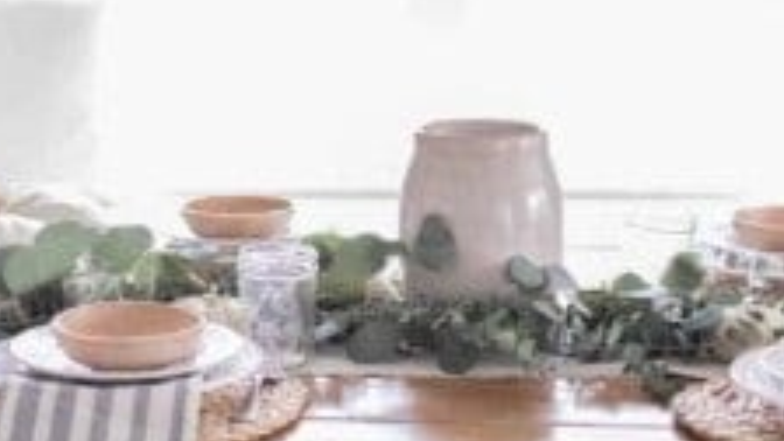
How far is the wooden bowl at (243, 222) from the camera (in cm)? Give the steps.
Opposite edges: (182, 218), (292, 218)
Actual span ≈ 13.9 cm
Span in pixels = 292 - 182 = 110 px
Focal length ≈ 2160 px
Depth = focal length · actual span / span in pixels = 2160 · 13.9 / 110 = 272.9 cm
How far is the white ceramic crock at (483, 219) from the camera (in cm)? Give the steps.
Opposite edges: (481, 120), (481, 296)
Actual span ≈ 20.1 cm
Span in pixels = 296 - 120 = 176 px
Depth = focal length · actual span / span in pixels = 2160 · 20.1 / 176 = 246.7 cm
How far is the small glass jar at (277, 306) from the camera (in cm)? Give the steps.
Opposite edges: (276, 239), (276, 374)
Actual span ≈ 15.0 cm
Span in pixels = 374 - 239 = 135 px
Depth = focal length · actual span / span in pixels = 2160 · 15.0 / 135 = 240.0 cm
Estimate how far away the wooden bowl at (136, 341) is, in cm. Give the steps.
Opposite edges: (53, 331), (202, 331)
Actual span ≈ 15.3 cm
Span in pixels = 202 - 53 = 149 px
Depth = focal length · actual span / span in pixels = 2160 · 15.3 / 149 = 221.8 cm
